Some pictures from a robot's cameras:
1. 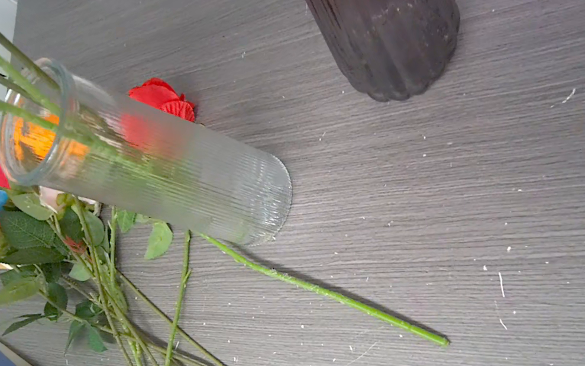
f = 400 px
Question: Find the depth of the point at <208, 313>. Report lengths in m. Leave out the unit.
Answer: 0.407

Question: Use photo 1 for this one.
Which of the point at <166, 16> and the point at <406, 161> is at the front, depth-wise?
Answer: point at <406, 161>

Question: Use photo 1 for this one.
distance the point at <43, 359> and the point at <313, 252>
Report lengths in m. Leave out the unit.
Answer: 0.408

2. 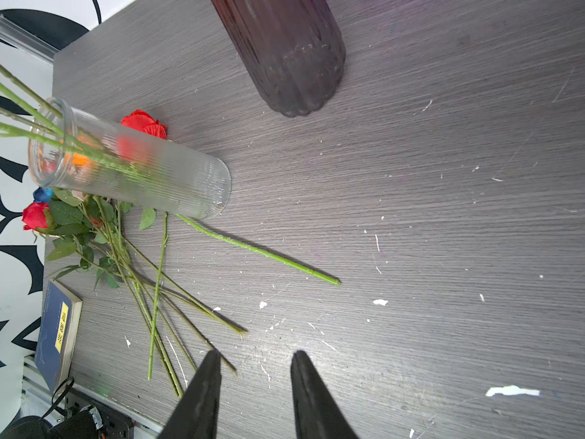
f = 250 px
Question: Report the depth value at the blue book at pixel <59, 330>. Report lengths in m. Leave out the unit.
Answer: 0.442

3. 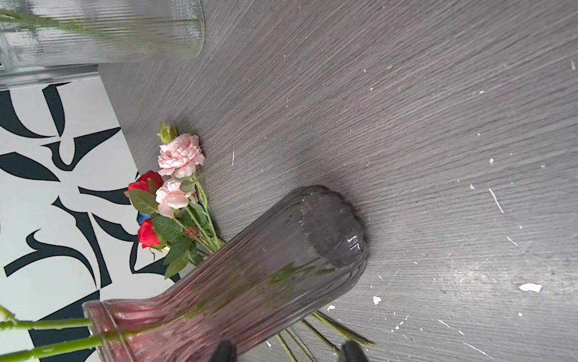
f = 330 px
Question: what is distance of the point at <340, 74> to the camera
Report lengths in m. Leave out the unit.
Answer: 0.273

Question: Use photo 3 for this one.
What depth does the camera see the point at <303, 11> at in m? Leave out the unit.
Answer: 0.281

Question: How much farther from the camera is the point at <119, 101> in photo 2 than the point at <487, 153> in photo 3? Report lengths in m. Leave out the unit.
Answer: 0.236

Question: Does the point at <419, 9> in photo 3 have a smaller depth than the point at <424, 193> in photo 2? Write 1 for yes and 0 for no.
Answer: 1

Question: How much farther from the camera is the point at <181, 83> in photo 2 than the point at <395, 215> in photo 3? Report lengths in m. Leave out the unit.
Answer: 0.111

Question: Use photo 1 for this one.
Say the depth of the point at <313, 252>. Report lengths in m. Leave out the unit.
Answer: 0.358

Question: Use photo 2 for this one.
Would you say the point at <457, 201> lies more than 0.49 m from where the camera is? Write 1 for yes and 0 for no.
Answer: 0

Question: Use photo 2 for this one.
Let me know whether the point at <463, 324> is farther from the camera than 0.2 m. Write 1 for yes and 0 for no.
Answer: 1

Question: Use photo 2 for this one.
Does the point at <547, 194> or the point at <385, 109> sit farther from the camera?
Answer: point at <385, 109>

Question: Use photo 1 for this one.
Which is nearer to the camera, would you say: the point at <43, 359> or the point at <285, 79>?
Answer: point at <285, 79>

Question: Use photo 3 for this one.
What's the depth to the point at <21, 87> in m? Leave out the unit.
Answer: 0.723

